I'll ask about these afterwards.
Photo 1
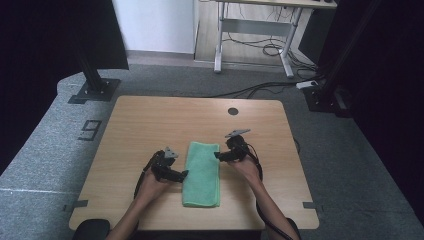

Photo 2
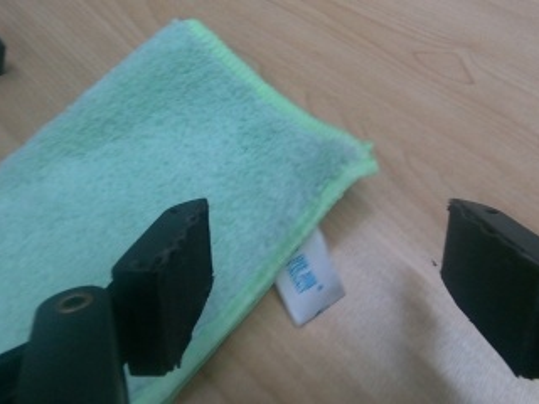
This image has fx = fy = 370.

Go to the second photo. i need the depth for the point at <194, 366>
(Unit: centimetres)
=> 12.2
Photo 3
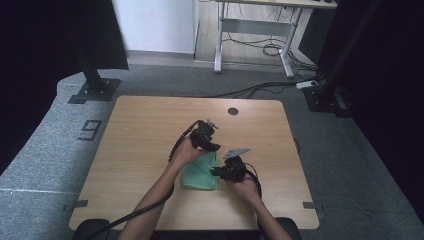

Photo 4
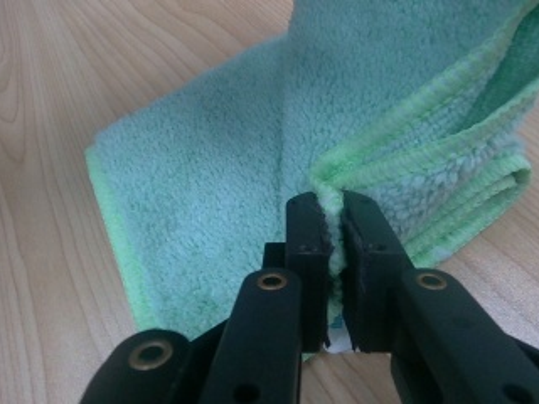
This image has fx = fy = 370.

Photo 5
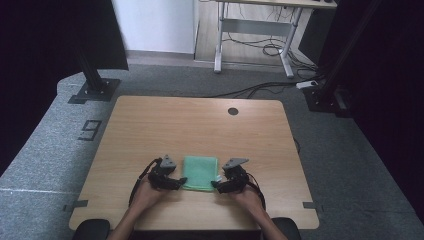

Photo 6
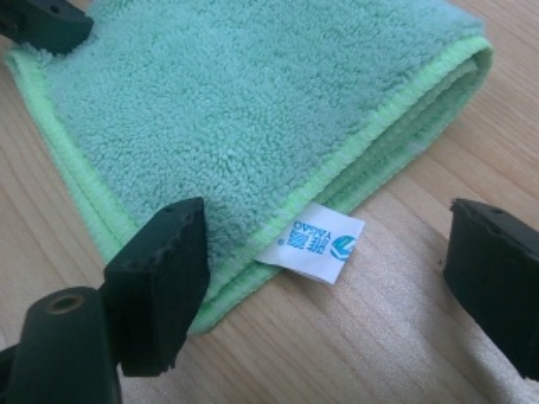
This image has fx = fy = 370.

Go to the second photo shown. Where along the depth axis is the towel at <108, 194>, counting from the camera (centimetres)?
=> 15.3
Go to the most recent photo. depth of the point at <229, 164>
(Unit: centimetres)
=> 9.4
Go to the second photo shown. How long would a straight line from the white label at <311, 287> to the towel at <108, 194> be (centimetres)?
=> 8.9
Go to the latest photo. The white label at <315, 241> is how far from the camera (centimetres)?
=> 8.8
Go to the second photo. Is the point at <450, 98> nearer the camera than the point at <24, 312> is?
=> nope
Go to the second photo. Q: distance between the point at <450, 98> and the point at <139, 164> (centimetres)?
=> 13.7
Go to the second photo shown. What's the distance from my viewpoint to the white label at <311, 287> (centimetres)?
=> 12.8
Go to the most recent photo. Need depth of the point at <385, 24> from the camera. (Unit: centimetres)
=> 10.4
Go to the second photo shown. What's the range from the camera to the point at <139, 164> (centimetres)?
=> 15.5
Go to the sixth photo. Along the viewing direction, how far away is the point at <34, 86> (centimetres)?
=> 12.8
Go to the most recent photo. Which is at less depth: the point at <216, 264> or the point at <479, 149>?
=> point at <216, 264>
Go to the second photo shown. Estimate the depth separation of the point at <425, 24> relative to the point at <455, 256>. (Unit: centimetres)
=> 8.9
